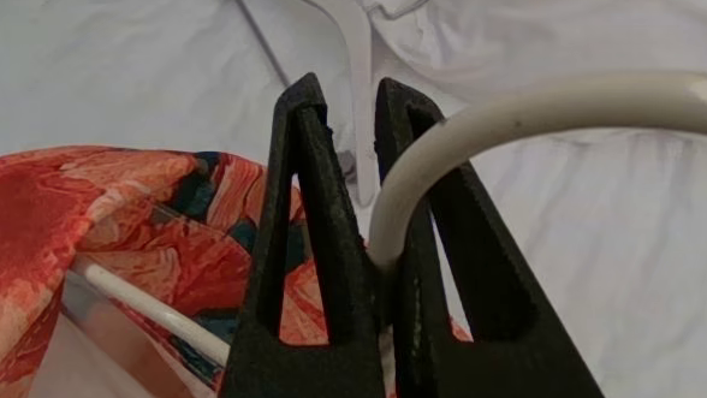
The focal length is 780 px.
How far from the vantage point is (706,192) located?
1.009 m

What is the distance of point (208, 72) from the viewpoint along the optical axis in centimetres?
101.0

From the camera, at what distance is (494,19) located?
0.953 meters

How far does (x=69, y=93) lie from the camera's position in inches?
37.87

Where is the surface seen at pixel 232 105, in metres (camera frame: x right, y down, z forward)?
(-0.157, -0.122, 0.990)

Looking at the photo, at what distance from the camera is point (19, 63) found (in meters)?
0.972

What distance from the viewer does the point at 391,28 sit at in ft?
3.330

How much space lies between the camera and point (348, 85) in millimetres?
1023

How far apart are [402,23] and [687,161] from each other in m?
0.409

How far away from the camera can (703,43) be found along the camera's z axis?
2.996ft

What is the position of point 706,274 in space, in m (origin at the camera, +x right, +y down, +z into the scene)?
(0.413, 0.087, 0.948)

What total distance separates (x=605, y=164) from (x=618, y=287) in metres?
0.173

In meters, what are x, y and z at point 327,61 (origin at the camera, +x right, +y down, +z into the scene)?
(-0.036, -0.185, 1.032)

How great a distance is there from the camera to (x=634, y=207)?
38.81 inches
